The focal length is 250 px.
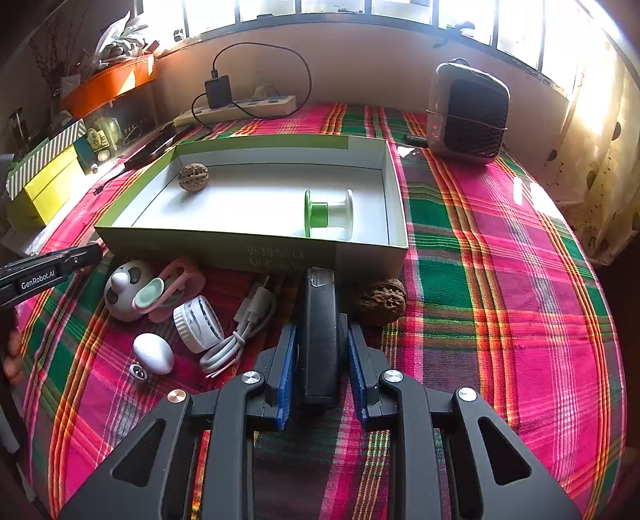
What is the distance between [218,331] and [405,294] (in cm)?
9.8

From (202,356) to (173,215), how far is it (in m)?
0.147

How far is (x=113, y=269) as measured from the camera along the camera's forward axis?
0.529 ft

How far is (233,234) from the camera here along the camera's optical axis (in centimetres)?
12.7

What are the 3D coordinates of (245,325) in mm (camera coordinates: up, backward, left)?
(-30, -124, 39)

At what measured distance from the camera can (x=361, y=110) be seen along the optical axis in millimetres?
405

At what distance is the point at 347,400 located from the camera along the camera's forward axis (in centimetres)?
10.8

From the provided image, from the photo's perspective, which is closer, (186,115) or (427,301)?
(427,301)

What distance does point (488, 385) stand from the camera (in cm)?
10.3

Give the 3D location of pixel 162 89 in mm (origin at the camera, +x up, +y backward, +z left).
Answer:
(469, -415, 407)

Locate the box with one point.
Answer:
[256, 208]

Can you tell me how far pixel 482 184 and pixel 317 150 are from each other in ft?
0.655

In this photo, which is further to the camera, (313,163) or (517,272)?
(313,163)

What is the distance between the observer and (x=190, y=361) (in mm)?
118

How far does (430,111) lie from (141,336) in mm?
357

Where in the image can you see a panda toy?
[122,290]

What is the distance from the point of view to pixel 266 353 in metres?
0.094

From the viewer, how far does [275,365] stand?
3.26 inches
